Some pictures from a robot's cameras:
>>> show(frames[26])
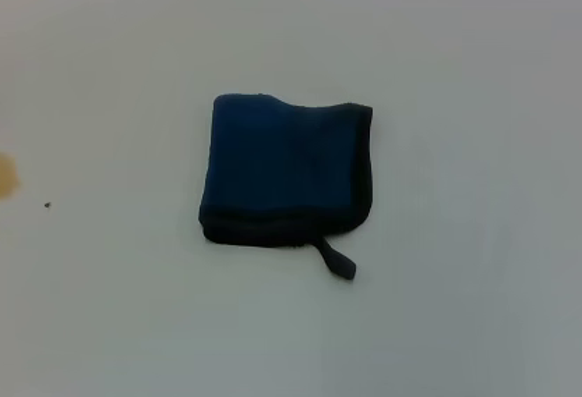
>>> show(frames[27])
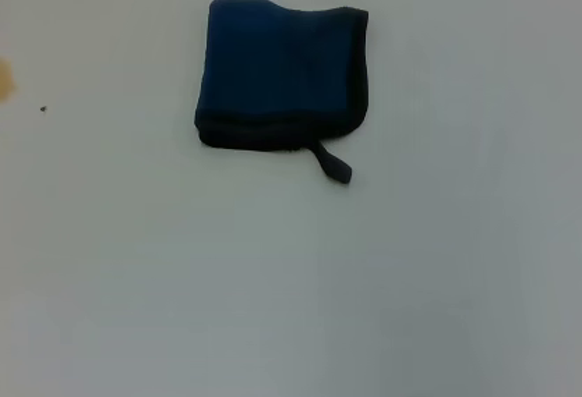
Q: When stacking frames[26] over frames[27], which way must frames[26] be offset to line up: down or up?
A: up
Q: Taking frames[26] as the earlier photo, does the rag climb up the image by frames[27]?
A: yes
